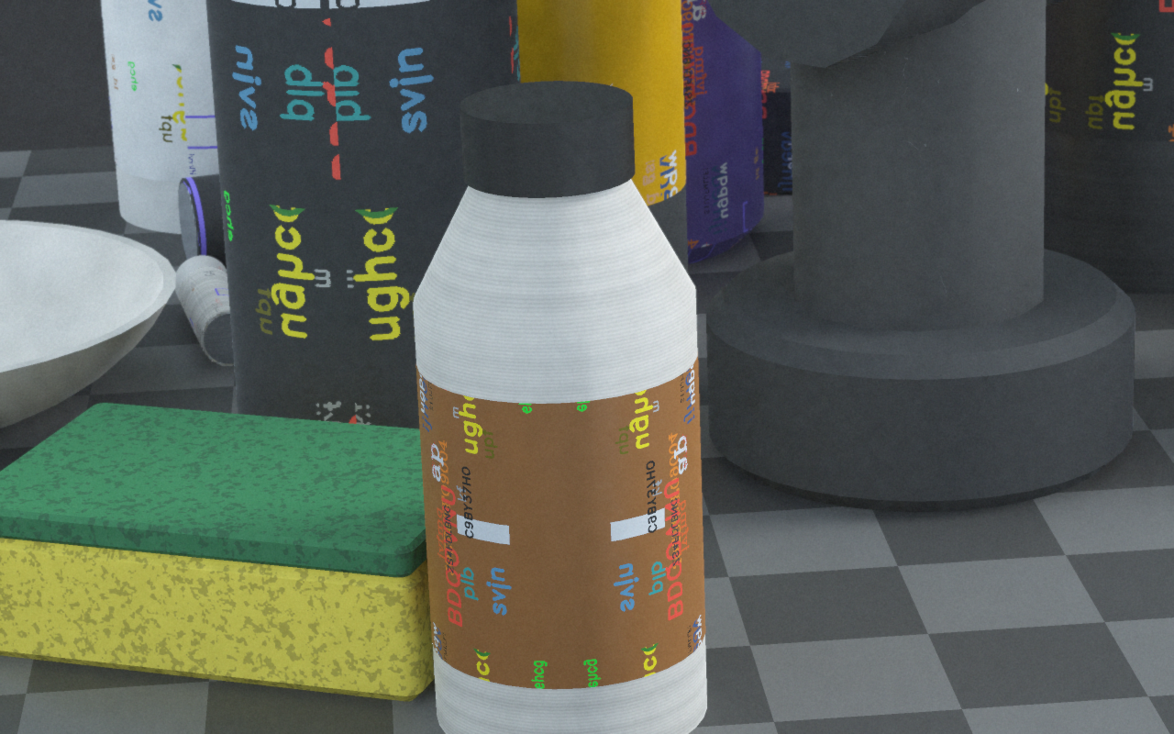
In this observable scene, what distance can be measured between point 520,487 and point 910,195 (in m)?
0.154

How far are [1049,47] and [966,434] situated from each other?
172 mm

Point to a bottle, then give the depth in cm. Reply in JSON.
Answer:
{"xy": [560, 432], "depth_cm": 54.4}

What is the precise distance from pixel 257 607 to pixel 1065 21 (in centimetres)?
30.1

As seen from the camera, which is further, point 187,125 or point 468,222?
point 187,125

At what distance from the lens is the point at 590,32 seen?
737mm

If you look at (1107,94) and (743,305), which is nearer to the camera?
(743,305)

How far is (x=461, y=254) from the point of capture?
21.59 inches

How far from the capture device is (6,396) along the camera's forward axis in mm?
709

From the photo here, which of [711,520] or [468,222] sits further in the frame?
[711,520]

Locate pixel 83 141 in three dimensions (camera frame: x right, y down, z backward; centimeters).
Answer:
(-21.1, -9.4, -133.2)

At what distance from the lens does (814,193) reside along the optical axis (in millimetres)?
680

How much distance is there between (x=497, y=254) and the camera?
1.783 feet

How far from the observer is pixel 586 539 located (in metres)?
0.551

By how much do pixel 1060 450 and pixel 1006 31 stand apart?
0.089 m

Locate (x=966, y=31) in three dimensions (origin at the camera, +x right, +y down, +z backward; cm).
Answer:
(7.8, -6.9, -65.7)

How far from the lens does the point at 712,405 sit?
70.3 cm

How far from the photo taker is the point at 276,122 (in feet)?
2.167
